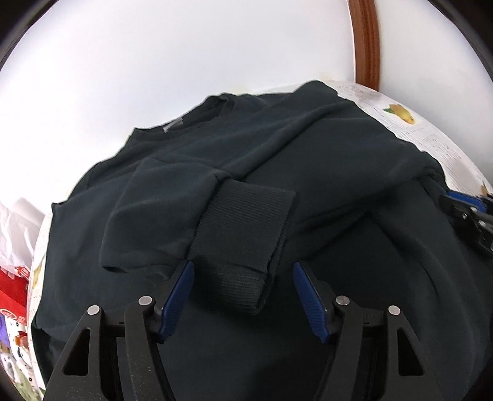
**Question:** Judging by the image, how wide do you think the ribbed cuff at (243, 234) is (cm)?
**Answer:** 6.0 cm

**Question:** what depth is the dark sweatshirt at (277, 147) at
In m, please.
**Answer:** The camera is 0.173 m from the dark sweatshirt at (277, 147).

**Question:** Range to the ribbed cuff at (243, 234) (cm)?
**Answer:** That's 12.3 cm.

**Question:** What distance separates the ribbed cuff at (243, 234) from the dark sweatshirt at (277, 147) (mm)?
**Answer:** Approximately 98 mm.

